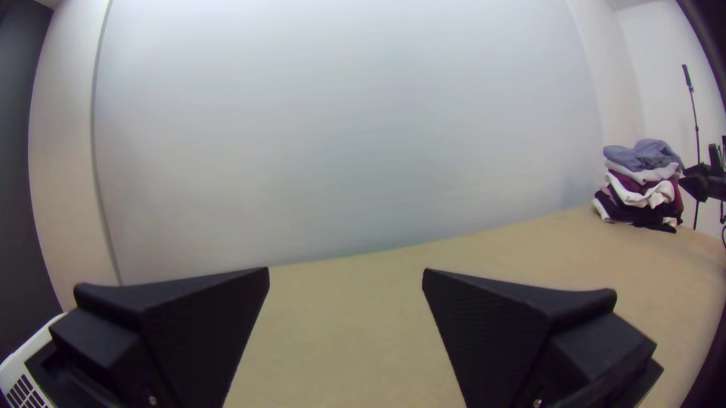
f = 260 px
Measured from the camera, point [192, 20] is 440 millimetres away.
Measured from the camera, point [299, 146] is 537 millimetres away.
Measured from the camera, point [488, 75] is 559 millimetres away.
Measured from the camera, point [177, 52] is 453 millimetres away.
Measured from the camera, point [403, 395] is 185 millimetres away.
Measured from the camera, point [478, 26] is 526 millimetres away.
